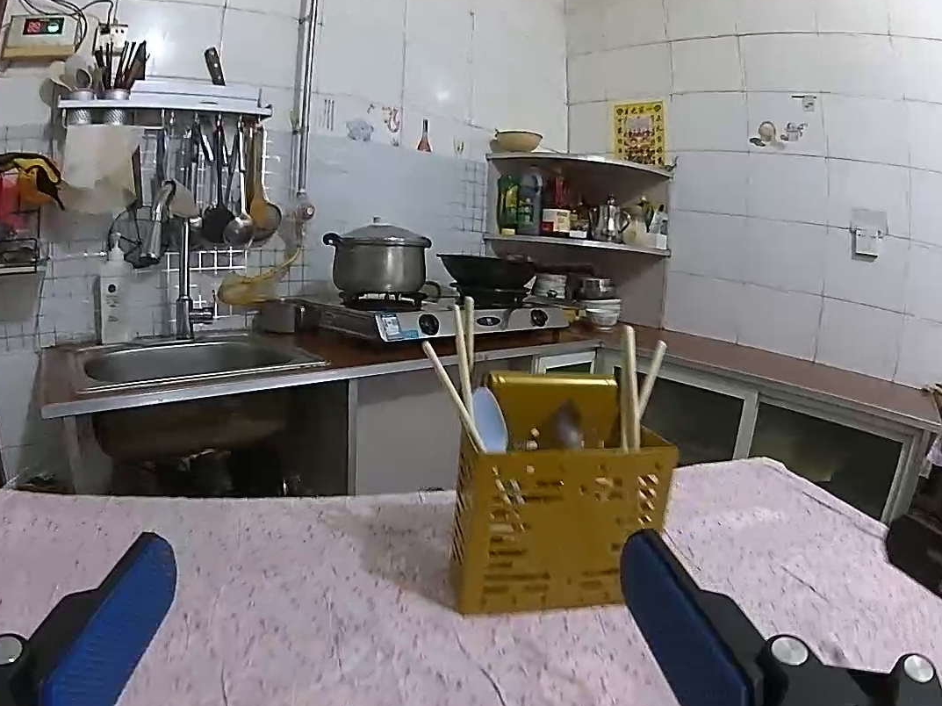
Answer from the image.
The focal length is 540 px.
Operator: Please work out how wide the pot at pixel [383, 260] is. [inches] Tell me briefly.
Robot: Edge to edge, the pot at pixel [383, 260] spans 9 inches.
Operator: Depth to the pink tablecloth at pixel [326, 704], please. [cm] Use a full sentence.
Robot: The pink tablecloth at pixel [326, 704] appears at a camera distance of 28 centimeters.
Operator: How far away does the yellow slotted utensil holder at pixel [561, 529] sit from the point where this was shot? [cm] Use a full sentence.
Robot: The yellow slotted utensil holder at pixel [561, 529] has a depth from the camera of 35 centimeters.
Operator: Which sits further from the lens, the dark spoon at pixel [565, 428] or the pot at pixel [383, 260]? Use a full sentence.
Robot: Out of the pot at pixel [383, 260] and the dark spoon at pixel [565, 428], the one further from the camera is the pot.
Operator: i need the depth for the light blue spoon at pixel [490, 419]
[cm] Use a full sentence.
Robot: The z-distance from the camera to the light blue spoon at pixel [490, 419] is 40 centimeters.
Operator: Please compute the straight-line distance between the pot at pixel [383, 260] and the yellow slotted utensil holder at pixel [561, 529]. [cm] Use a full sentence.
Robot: The pot at pixel [383, 260] and the yellow slotted utensil holder at pixel [561, 529] sit about 106 centimeters from each other.
